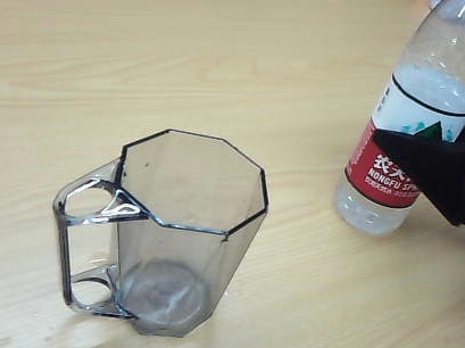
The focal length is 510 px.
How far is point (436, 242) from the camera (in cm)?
46.8
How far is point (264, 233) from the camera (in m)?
0.414
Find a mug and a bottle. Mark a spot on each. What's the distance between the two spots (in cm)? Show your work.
Mug: at (182, 234), depth ≈ 24.8 cm
Bottle: at (438, 52), depth ≈ 34.7 cm
Offset across the image ≈ 19.4 cm
Depth offset = 34.7 − 24.8 = 9.9 cm
Total distance = √(offset across the image² + depth offset²) = √(19.4² + 9.9²) = 21.8 cm
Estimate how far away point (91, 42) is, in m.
0.563
